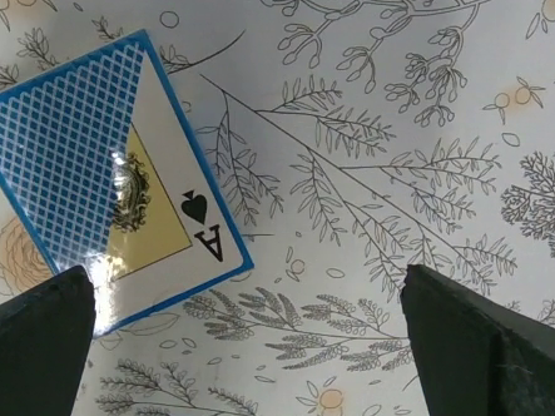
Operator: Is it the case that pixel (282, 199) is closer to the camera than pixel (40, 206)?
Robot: No
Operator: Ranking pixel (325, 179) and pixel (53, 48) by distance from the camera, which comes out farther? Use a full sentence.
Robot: Comparing pixel (53, 48) and pixel (325, 179), the more distant object is pixel (325, 179).
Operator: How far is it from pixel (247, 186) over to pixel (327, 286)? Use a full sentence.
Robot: Between pixel (247, 186) and pixel (327, 286), the distance is 5.6 centimetres.
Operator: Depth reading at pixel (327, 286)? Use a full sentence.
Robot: From the viewpoint of this photo, pixel (327, 286) is 22.8 centimetres away.
